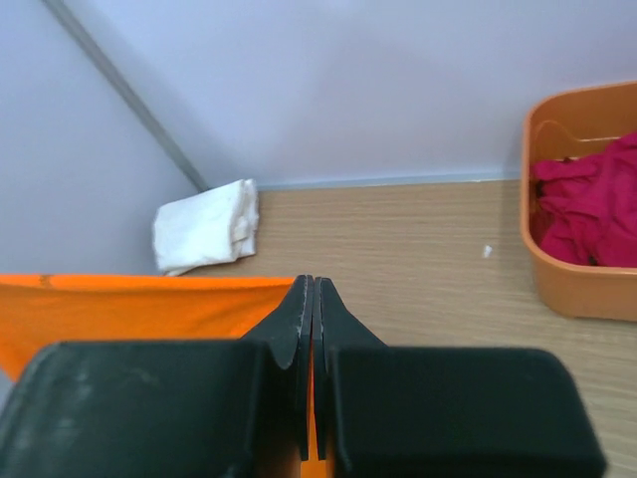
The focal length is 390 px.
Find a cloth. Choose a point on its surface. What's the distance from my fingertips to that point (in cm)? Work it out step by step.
Where the fingertips would meet: at (312, 285), depth ≈ 14.9 cm
Cloth: at (206, 228), depth ≈ 95.6 cm
Ahead = object depth - fingertip depth = 95.6 - 14.9 = 80.7 cm
Right of the fingertips ≈ -27.6 cm
Down from the fingertips ≈ -4.2 cm
Distance = √(ahead² + right² + down²) = √(80.7² + (-27.6)² + (-4.2)²) = 85.4 cm
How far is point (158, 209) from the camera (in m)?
1.116
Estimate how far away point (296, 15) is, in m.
0.717
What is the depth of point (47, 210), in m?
0.857
